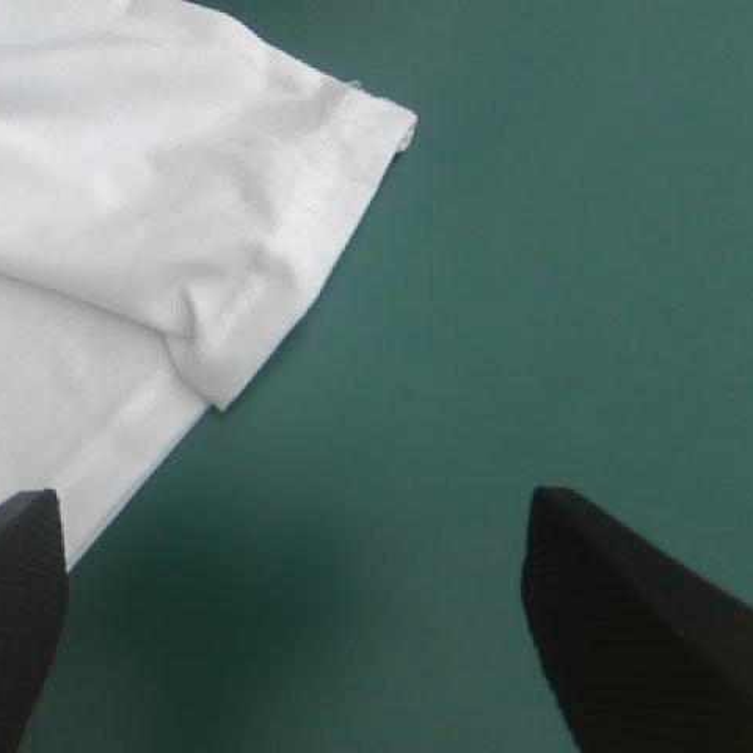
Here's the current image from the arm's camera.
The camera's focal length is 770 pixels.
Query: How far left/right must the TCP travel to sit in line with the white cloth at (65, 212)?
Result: Left: 71 mm.
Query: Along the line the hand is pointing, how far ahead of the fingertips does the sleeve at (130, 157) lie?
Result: ~157 mm.
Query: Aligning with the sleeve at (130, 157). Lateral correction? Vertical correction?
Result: Left: 51 mm / up: 39 mm.
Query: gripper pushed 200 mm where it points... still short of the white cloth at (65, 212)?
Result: No.
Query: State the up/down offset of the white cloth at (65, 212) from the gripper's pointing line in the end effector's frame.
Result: Up: 23 mm.
